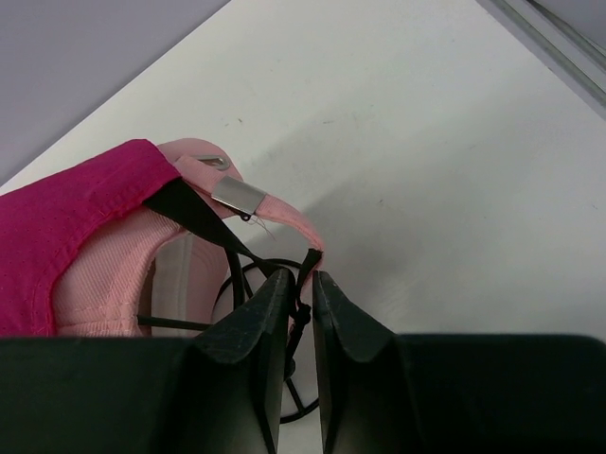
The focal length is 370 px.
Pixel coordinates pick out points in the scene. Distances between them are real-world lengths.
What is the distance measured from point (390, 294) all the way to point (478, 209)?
0.10 meters

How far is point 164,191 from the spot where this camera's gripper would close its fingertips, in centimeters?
6.0

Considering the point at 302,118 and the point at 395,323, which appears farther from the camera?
the point at 302,118

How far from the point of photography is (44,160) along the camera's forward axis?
1.763 ft

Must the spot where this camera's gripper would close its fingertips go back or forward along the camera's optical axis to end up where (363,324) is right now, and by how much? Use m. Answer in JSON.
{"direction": "back", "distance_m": 0.062}

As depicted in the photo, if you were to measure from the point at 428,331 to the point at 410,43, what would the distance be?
27.4cm

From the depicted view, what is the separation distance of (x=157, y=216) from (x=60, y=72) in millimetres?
445

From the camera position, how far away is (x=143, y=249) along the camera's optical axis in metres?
0.14

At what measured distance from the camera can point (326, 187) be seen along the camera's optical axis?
0.36m

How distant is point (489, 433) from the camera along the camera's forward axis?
28 millimetres

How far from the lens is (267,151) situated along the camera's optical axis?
1.298ft

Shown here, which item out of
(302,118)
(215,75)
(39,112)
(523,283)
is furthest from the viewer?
(39,112)

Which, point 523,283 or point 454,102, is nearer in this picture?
point 523,283

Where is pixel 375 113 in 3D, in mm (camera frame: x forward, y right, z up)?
(360, 72, 108)

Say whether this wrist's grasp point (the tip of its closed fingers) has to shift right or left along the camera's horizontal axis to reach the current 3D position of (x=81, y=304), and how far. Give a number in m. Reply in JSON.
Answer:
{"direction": "left", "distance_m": 0.072}

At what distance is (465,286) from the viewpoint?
11.51 inches

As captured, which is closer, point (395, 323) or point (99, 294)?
point (99, 294)

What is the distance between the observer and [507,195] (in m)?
0.30

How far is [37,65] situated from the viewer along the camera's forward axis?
44.7 cm

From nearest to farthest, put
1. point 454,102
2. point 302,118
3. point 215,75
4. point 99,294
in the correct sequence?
1. point 99,294
2. point 454,102
3. point 302,118
4. point 215,75

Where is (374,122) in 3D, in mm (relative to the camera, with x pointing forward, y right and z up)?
(358, 71, 100)

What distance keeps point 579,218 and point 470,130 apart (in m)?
0.11

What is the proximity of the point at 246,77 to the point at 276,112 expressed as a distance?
6.8cm

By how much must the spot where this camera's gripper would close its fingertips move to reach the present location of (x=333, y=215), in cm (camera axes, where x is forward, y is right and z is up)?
(20.0, 3.3, 2.9)

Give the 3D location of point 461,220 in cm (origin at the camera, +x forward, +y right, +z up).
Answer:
(30.6, 13.2, 0.4)

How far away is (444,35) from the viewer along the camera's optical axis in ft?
1.16

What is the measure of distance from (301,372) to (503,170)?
0.787ft
